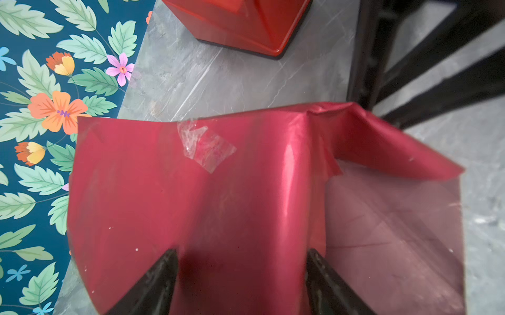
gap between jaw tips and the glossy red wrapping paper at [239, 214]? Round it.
3 cm
